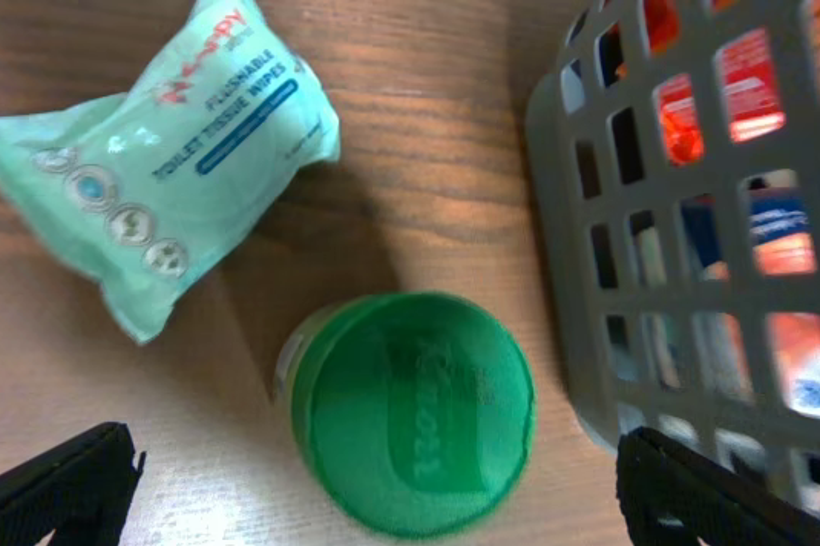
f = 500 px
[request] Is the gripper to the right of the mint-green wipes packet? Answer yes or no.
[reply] yes
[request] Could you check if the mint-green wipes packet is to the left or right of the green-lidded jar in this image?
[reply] left
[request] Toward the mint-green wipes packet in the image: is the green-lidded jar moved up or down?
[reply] up
